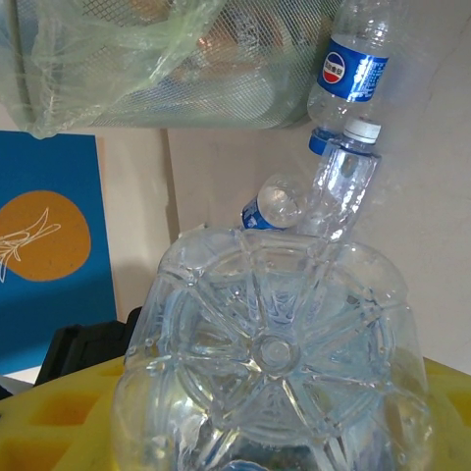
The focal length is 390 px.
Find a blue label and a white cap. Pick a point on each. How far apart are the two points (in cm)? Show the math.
Blue label: at (349, 76), depth: about 34.4 cm
White cap: at (360, 130), depth: about 35.4 cm
Gap in the image plane: about 4.7 cm
Depth gap = 35.4 - 34.4 = 1.0 cm
Distance = sqrt(gap in the image plane^2 + depth gap^2) = sqrt(4.7^2 + 1.0^2) = 4.8 cm
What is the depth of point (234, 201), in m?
0.608
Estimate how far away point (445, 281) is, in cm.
34.2
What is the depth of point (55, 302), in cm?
68.3
